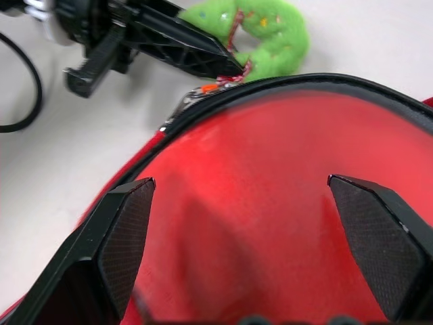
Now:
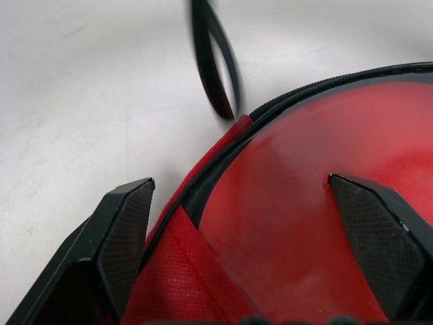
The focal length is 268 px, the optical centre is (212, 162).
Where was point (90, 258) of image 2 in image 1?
on the gripper
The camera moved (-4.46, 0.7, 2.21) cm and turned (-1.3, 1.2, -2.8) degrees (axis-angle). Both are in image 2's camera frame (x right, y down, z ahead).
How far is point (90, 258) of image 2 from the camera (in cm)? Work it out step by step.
Match in image 1: it moves with the camera, so can't triangulate
Depth ≈ 5.8 cm
